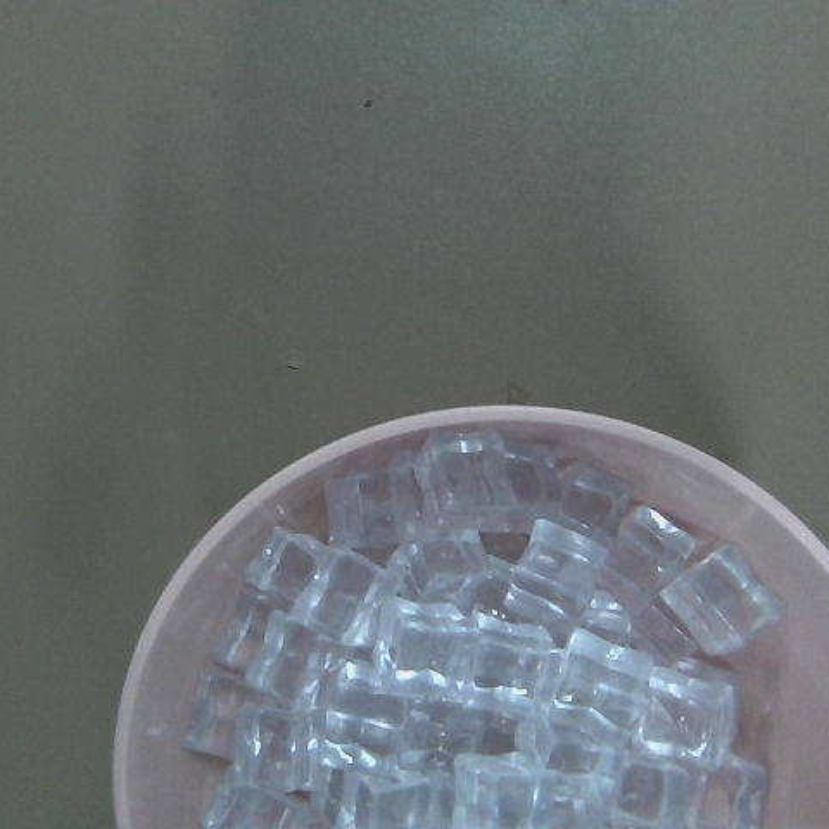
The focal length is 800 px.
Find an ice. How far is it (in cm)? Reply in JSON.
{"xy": [691, 721], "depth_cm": 23.5}
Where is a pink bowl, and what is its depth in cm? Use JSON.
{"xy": [817, 674], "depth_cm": 21.6}
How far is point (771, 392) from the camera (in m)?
0.28
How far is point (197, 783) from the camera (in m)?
0.24
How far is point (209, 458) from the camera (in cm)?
29.8
